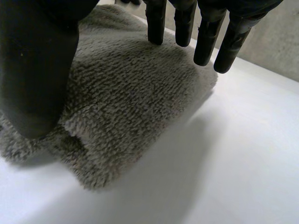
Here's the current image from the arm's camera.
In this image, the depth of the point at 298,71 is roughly 49.8 centimeters.
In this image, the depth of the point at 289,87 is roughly 43.6 centimeters.
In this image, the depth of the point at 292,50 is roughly 49.3 centimeters.
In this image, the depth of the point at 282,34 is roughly 49.7 centimeters.
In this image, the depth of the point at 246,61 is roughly 54.3 centimeters.
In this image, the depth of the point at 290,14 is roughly 47.5 centimeters.
